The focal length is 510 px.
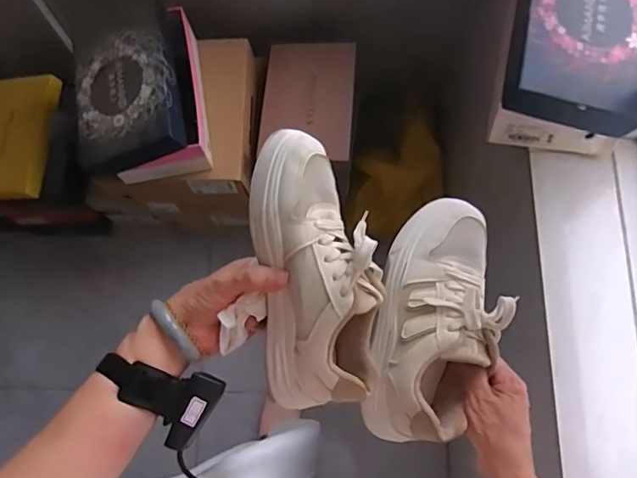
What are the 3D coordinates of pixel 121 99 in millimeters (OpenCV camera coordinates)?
(-348, -244, 916)

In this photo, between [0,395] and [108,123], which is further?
[0,395]

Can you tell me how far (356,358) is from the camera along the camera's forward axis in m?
0.48

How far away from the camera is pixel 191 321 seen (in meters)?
0.46

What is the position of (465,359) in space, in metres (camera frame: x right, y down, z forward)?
(0.137, 0.113, 0.468)

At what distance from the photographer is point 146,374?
1.421ft

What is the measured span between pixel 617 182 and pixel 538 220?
0.426 feet

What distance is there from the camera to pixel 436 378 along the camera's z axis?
1.710ft

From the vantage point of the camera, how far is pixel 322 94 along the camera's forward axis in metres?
1.07

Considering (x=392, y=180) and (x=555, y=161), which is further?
(x=392, y=180)

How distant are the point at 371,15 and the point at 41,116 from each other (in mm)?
778

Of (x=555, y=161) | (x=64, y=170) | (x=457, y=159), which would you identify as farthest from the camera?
(x=457, y=159)

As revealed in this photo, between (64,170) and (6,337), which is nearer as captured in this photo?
(64,170)

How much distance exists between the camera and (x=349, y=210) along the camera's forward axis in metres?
1.27

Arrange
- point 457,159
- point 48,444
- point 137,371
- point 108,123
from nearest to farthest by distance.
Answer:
point 48,444 → point 137,371 → point 108,123 → point 457,159

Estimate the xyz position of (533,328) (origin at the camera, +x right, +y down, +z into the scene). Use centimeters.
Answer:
(30.6, 12.8, 71.7)

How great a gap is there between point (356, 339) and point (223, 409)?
0.85 meters

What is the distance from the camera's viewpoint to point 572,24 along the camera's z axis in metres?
0.71

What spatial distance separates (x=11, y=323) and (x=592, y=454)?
1.52 meters

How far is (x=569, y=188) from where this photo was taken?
765 millimetres

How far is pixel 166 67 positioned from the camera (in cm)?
91.8

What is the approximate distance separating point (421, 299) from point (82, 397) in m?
0.31

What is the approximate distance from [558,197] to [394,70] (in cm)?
61.9
